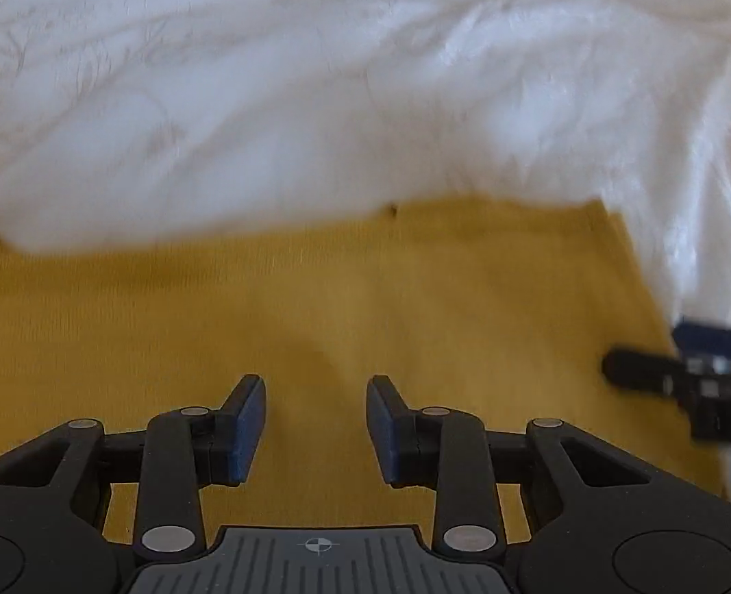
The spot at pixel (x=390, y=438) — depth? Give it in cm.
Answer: approximately 10.6 cm
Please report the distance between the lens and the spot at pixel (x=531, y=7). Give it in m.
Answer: approximately 0.396 m
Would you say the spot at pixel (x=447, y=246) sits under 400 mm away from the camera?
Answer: yes
